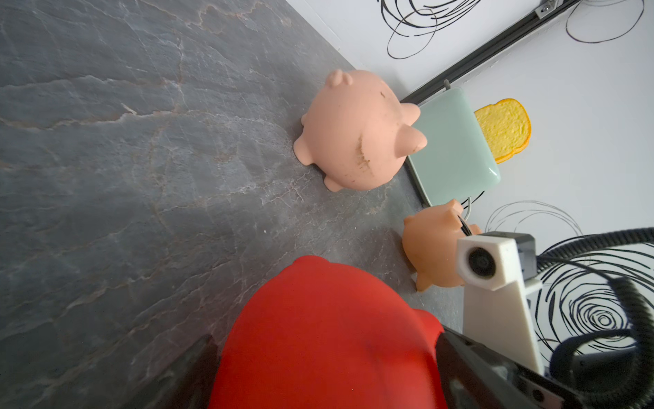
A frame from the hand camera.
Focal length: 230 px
the surface at [145, 311] depth value = 109 millimeters
depth to the surface at [439, 126] = 510 millimeters
the surface at [439, 126] / the surface at [414, 257] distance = 301 millimeters
depth of the surface at [418, 357] = 87 millimeters
